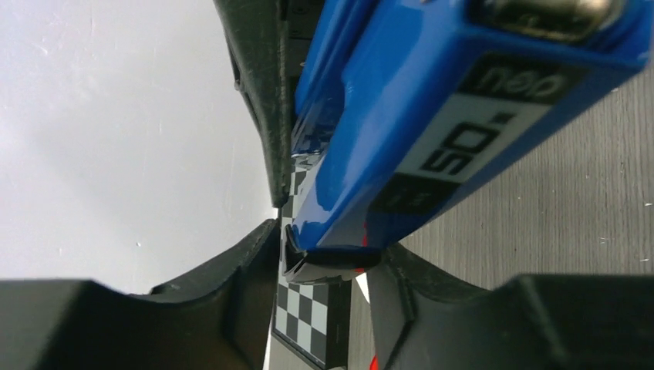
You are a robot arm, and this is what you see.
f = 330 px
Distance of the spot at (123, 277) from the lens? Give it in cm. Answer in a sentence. Its depth is about 52.6 cm.
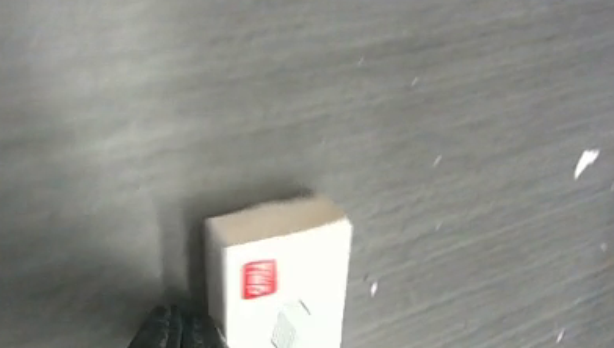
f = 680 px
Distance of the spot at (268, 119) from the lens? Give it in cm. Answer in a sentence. Its depth is about 14.9 cm.
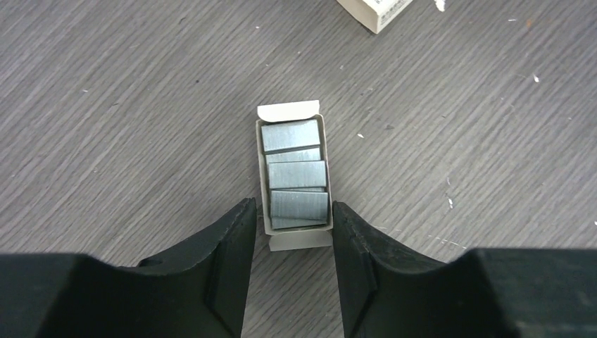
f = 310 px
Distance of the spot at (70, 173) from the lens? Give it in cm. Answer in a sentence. Its depth is about 15.7 cm.
